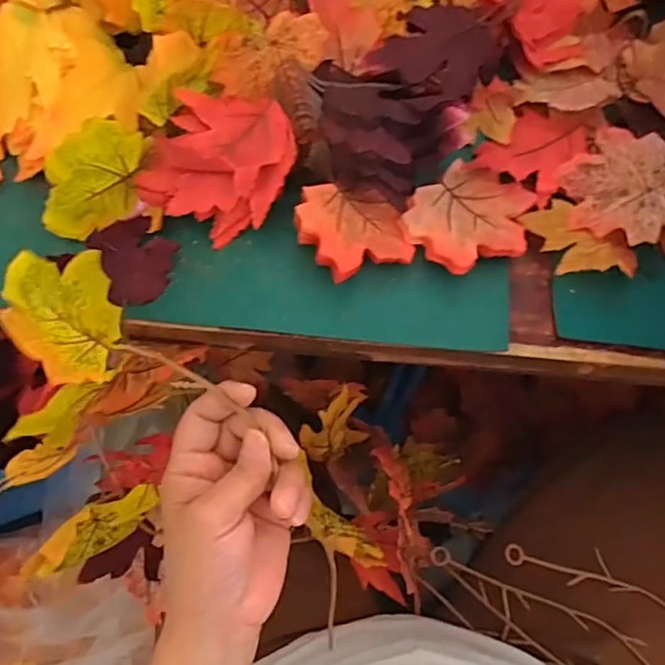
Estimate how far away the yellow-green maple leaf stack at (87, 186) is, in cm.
39.6
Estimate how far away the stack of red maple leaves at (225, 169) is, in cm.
39.4
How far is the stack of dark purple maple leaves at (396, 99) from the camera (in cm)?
40.3
